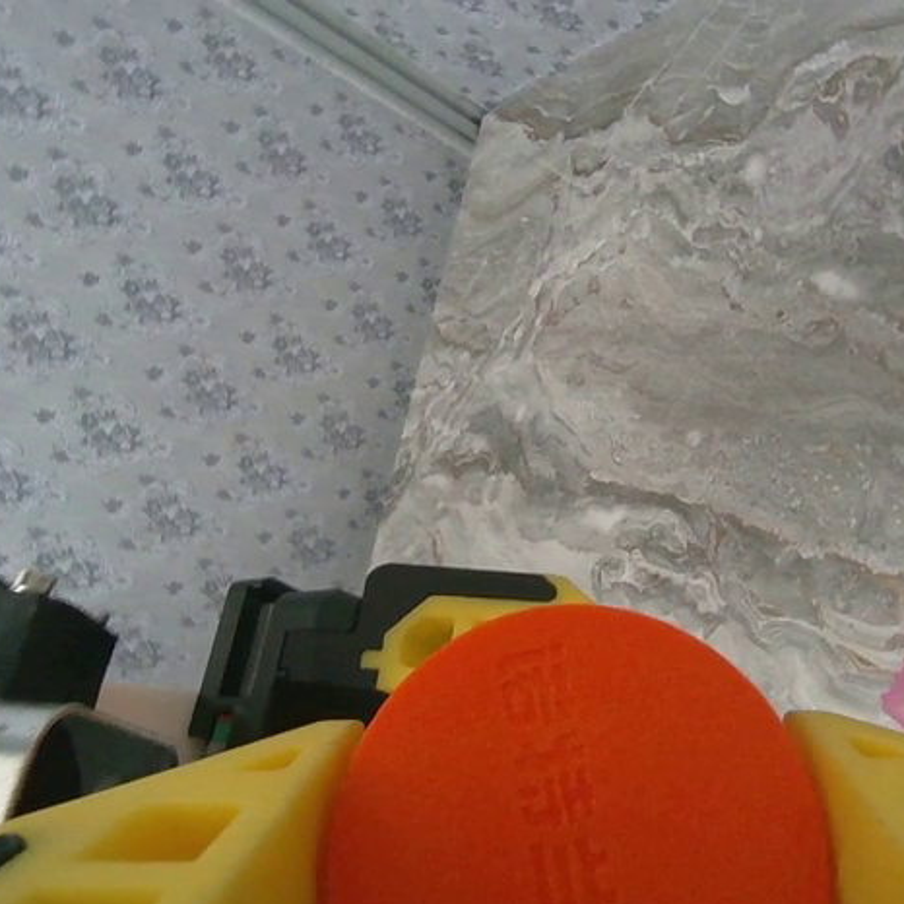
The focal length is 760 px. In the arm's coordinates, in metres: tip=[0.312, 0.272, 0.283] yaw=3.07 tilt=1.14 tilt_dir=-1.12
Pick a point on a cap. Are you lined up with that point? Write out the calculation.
Cap: pixel (575, 776)
Spot straight below the gripper: (575, 753)
Offset right in the picture ≈ 0.011 m
Offset up in the picture ≈ -0.003 m
Picture right, in the arm's axes = (cos(yaw), sin(yaw)) = (cos(3.07), sin(3.07)) = (-0.997, 0.072)
Picture up, in the arm's axes = (-sin(yaw), cos(yaw)) = (-0.072, -0.997)
Move = offset right × picture right + offset up × picture up = 0.011 × (-0.997, 0.072) + (-0.003) × (-0.072, -0.997) = (-0.011, 0.004) m
New position = tip + move = (0.312, 0.272) + (-0.011, 0.004) = (0.301, 0.276) m
Distance to move = √((-0.011)² + 0.004²) = 0.012 m
Lined up (within 0.02 m)? 0.012 < 0.02, so yes
